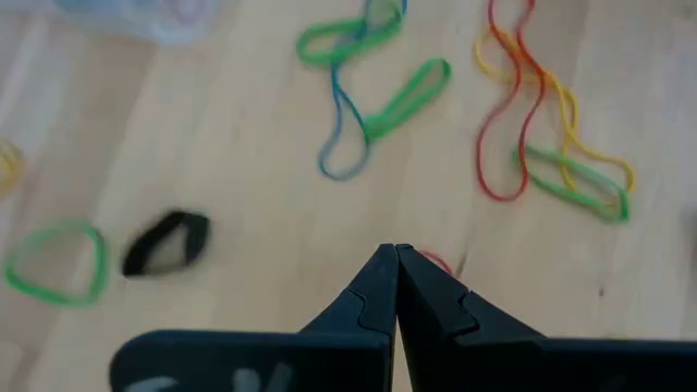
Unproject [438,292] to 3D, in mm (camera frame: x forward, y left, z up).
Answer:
(73, -18, -19)

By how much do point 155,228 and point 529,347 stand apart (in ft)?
0.758

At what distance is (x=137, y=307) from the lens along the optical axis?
221 mm

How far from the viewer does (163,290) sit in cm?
22.2

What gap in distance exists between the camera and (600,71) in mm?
235

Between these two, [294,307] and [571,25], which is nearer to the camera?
[294,307]

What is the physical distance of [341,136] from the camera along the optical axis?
233mm

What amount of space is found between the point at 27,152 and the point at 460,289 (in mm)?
295

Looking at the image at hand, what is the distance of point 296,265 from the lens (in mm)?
222

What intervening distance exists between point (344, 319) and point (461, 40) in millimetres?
233

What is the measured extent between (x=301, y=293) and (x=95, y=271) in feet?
0.439

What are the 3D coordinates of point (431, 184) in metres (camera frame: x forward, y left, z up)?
(0.227, -0.052, 0.010)

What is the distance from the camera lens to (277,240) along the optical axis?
22.5cm

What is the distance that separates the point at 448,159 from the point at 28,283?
0.282 m

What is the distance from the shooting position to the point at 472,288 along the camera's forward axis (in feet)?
0.717

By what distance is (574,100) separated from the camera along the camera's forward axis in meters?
0.232

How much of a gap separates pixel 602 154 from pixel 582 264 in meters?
0.073

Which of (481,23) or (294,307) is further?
(481,23)

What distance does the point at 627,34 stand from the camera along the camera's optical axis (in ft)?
0.780

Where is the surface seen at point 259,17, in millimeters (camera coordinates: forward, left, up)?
(245, 64, 127)
